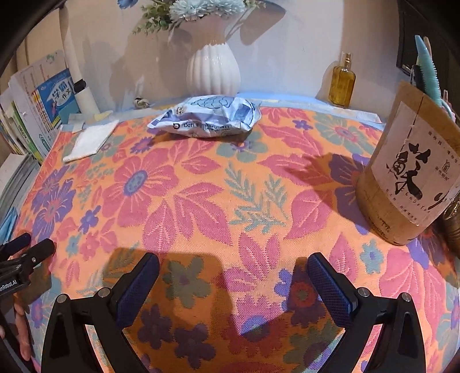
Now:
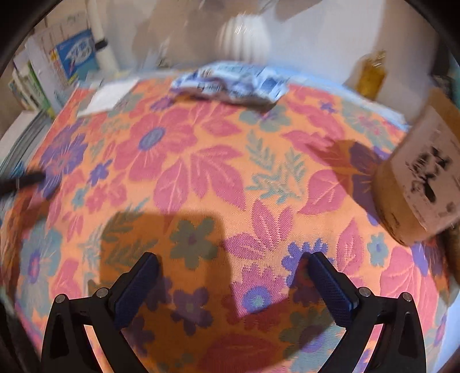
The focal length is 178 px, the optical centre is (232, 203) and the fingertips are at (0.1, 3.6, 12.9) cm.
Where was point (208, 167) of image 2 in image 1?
[191, 206]
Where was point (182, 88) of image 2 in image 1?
[160, 127]
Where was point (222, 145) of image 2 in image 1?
[203, 182]
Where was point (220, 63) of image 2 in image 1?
[192, 98]
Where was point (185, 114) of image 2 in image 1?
[164, 155]
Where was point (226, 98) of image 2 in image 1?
[201, 133]
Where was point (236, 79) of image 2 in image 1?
[209, 112]
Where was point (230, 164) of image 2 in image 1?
[212, 201]
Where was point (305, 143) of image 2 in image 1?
[283, 166]
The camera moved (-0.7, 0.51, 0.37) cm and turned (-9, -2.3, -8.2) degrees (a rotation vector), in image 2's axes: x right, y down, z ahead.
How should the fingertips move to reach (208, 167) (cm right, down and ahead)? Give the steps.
In image 1: (191, 206)
Lens distortion: small
Without the rotation = (191, 206) rotated by (9, 2.3, 8.2) degrees = (200, 173)
Parallax in x = 200 - 208 = -8 px, too small to triangulate
Depth by eye ≈ 14.4 cm
Right of the camera = (x - centre x) * depth / focal length = (208 - 232) * 14.4 / 178 = -1.9 cm
Down from the camera = (y - centre y) * depth / focal length = (167 - 203) * 14.4 / 178 = -2.9 cm
From the fingertips = (right, down, depth) - fingertips = (-1.9, -2.9, 14.4) - (0.1, 3.6, 12.9) = (-2.0, -6.5, 1.5) cm
Would the fingertips close on that exact spot? no
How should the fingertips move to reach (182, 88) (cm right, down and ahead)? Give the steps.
In image 1: (160, 127)
Lens distortion: too large to triangulate
Depth by eye ≈ 17.0 cm
Right of the camera ≈ -5.8 cm
Down from the camera ≈ -13.5 cm
From the fingertips = (right, down, depth) - fingertips = (-5.8, -13.5, 17.0) - (0.1, 3.6, 12.9) = (-5.9, -17.1, 4.1) cm
Would the fingertips close on that exact spot? no
